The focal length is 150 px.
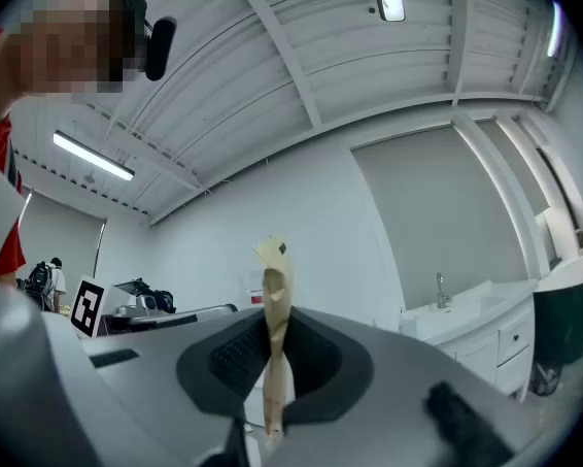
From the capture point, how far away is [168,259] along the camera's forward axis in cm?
228.8

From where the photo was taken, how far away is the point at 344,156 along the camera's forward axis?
5.034 ft

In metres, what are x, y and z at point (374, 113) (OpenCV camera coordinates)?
(0.966, -1.335, 1.403)

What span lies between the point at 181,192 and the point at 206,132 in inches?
52.94

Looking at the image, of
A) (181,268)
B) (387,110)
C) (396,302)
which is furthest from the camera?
(181,268)

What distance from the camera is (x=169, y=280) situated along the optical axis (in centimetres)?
212.0

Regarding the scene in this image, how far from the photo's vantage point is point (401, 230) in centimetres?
129.2

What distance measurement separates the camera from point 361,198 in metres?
1.349

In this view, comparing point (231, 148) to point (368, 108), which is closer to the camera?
point (368, 108)

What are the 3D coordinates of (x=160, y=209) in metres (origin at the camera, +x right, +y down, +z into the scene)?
(-2.759, -0.496, 2.610)

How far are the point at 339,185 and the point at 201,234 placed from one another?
195.7 centimetres

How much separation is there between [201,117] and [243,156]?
0.726 metres

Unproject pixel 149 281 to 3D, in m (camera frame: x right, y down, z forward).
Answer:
(-2.921, 1.040, 2.420)

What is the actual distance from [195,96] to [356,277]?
2.299 metres

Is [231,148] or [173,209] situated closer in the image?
[231,148]

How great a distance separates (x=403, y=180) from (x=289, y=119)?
143.2 cm

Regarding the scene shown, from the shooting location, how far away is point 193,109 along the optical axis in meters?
1.210

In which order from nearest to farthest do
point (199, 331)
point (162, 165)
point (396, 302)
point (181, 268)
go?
point (199, 331), point (396, 302), point (162, 165), point (181, 268)

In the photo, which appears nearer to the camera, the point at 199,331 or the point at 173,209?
the point at 199,331

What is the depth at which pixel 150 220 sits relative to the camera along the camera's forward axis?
273.3cm

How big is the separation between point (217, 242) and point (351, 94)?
242.3 centimetres

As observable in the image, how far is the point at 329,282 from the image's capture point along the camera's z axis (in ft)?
4.122

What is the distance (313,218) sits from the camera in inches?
58.04
